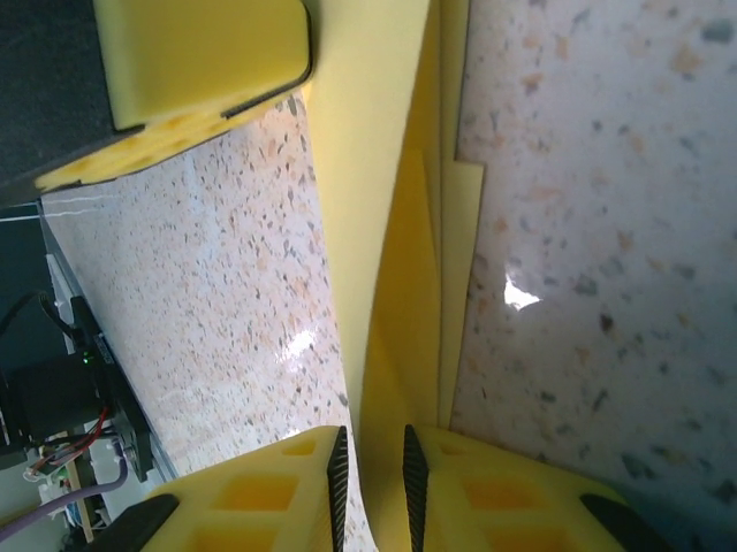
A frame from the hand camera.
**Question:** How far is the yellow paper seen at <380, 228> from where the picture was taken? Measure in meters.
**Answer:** 0.087 m

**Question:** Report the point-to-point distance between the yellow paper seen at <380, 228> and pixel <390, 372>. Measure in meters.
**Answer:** 0.029 m

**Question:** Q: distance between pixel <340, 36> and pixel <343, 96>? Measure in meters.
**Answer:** 0.011 m

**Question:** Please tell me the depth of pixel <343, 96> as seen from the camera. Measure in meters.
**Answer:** 0.088 m

